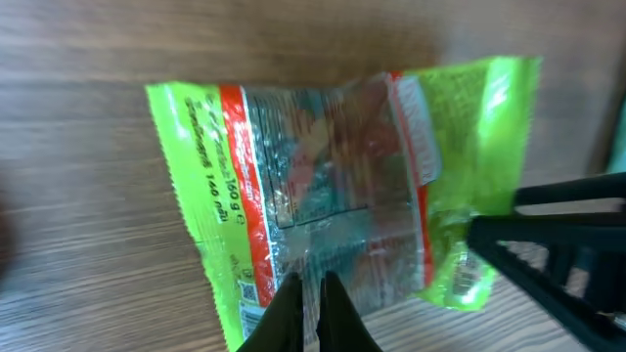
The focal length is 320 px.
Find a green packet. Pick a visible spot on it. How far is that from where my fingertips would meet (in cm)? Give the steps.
Where the fingertips would meet: pixel (310, 289), depth ≈ 9.5 cm
Green packet: pixel (335, 179), depth ≈ 13.9 cm
Ahead = object depth − fingertip depth = 13.9 − 9.5 = 4.4 cm
Right of the fingertips ≈ 1.1 cm
Down from the fingertips ≈ -3.3 cm
Straight-line distance = √(ahead² + right² + down²) = √(4.4² + 1.1² + (-3.3)²) = 5.6 cm
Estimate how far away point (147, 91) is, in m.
0.12
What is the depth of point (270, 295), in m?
0.14
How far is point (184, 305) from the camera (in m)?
0.15
